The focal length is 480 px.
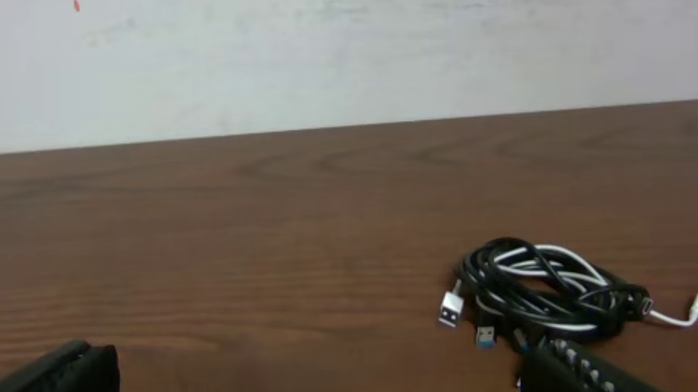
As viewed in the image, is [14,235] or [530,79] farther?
[530,79]

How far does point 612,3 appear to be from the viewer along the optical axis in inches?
23.61

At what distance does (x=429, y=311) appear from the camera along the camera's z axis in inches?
13.47

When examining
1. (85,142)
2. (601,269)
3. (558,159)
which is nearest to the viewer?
(601,269)

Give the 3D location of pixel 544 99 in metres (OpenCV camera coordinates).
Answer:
(0.257, -0.127, 0.648)

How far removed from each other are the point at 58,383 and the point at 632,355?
327 millimetres

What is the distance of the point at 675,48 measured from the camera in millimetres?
641

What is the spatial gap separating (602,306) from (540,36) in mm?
415

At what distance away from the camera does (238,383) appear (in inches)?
11.42

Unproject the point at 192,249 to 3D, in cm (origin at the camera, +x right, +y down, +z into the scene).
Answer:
(-13.5, 4.6, 40.7)

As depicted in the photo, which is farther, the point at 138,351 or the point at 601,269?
the point at 601,269

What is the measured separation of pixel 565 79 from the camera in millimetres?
638

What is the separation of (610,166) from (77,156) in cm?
61.3

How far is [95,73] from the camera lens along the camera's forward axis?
55.1cm

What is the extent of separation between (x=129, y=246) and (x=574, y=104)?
1.893ft

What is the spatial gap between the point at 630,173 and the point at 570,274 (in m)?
0.226

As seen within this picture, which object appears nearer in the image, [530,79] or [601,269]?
[601,269]

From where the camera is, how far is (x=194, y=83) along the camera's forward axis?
1.879ft

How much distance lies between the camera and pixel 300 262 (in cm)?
38.9

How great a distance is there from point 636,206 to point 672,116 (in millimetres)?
258

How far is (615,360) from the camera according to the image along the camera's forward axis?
304 mm

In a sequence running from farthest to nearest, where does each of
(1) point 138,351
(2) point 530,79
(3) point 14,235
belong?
(2) point 530,79 > (3) point 14,235 > (1) point 138,351

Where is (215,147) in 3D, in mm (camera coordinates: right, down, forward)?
(-165, -60, 584)
